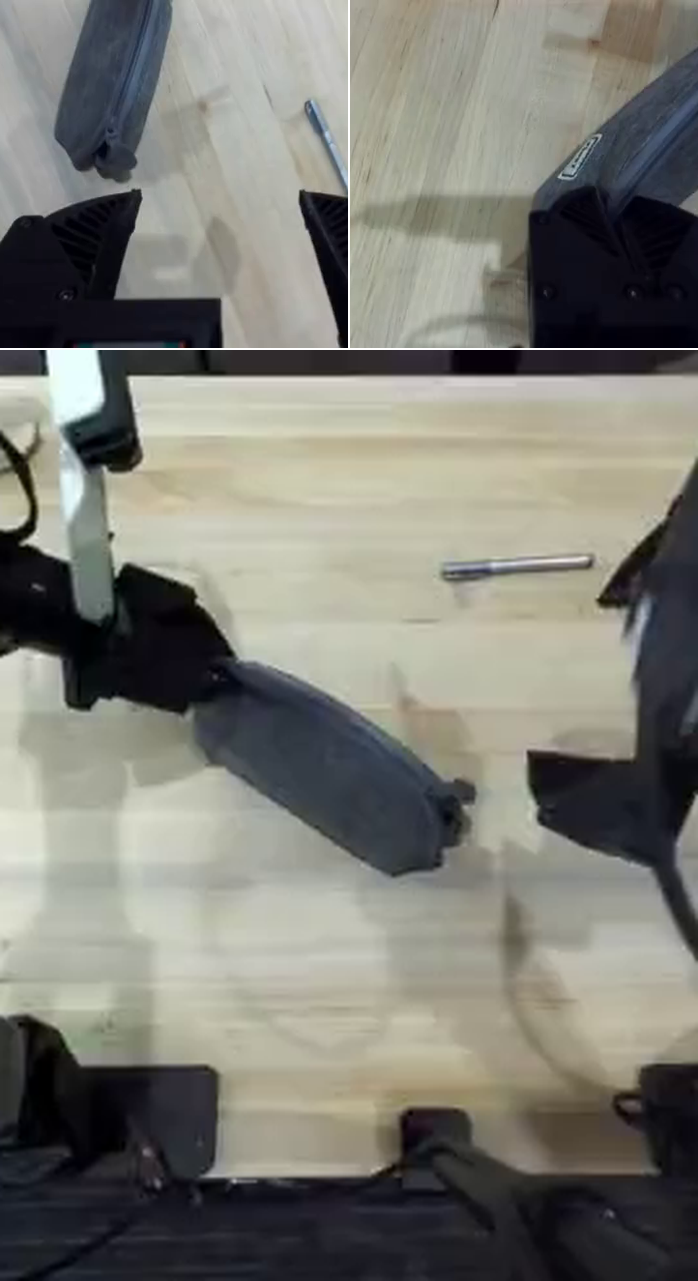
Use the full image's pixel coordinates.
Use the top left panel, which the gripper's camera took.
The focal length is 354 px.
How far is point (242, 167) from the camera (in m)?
0.41
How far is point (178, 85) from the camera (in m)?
0.39
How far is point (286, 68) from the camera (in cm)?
44.4
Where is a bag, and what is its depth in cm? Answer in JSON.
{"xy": [112, 78], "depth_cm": 28.0}
